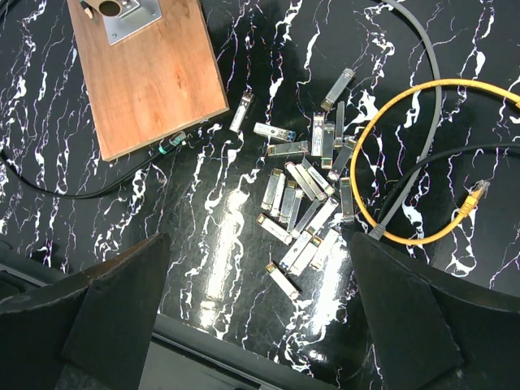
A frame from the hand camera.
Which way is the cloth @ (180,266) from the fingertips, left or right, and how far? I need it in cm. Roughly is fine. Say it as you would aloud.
Cloth not found
